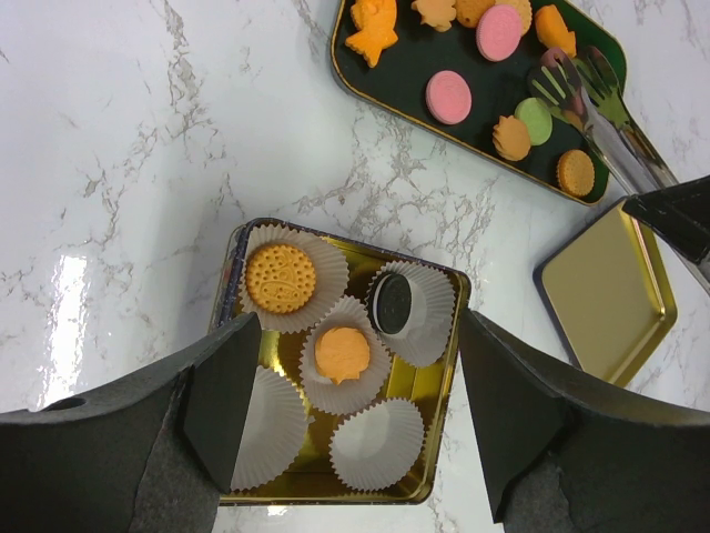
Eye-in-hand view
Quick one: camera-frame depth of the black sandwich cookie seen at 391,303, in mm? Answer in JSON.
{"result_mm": 321}

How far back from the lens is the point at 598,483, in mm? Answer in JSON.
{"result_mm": 62}

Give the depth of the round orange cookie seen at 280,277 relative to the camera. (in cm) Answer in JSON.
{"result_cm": 29.8}

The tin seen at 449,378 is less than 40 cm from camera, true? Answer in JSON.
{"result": true}

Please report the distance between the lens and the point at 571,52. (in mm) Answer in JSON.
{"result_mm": 428}

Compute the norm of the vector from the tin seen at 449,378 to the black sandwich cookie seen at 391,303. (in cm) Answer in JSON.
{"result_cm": 7.1}

